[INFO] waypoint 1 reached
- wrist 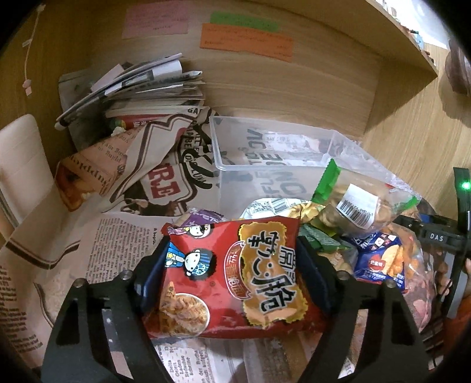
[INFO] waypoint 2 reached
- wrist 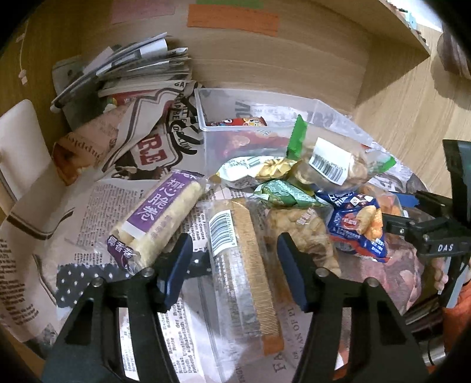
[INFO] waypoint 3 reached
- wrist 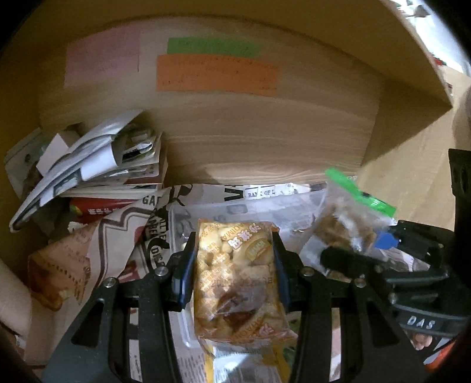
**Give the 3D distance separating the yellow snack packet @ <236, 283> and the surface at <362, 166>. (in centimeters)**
51.5 centimeters

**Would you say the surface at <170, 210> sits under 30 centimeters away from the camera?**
yep

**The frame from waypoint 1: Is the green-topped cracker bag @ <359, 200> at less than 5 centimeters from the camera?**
nope

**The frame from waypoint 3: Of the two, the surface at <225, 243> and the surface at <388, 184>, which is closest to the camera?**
the surface at <225, 243>

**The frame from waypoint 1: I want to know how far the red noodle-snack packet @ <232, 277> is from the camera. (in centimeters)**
8.2 centimeters

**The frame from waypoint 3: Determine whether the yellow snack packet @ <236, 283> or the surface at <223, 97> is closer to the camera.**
the yellow snack packet @ <236, 283>

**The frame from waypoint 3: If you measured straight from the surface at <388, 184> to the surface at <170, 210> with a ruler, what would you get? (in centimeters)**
49.0 centimeters

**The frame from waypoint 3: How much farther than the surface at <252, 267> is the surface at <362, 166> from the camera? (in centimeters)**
33.8 centimeters

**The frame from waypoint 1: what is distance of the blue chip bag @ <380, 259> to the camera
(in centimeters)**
11.1 centimeters

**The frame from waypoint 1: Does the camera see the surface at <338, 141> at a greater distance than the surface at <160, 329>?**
yep

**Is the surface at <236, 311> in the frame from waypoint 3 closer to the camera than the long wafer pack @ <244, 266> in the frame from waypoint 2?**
yep

